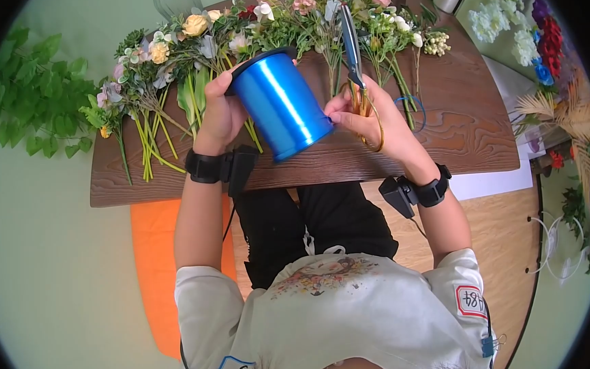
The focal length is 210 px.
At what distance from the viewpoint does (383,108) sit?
0.20 m

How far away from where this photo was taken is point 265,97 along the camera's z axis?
7.49 inches

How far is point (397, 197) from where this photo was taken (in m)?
0.26

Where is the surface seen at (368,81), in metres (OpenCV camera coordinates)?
(0.083, -0.115, 0.204)

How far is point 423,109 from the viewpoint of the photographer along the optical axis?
0.33 m

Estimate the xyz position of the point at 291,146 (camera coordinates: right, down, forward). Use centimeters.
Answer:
(-0.3, -3.7, 20.2)

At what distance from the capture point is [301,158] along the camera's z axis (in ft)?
1.13

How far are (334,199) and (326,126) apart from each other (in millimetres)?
318

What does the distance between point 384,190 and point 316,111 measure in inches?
5.48

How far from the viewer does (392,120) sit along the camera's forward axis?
0.652 ft

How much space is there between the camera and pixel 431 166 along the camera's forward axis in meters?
0.21

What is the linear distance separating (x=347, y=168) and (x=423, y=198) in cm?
13.6

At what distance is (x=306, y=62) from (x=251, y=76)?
0.24m

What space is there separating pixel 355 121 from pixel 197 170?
0.19m

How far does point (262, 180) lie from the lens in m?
0.34

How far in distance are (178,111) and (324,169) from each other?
341mm

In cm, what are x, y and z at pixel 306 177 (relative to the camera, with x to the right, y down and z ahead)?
(1.9, -1.1, 34.1)

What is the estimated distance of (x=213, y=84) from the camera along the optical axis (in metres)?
0.17
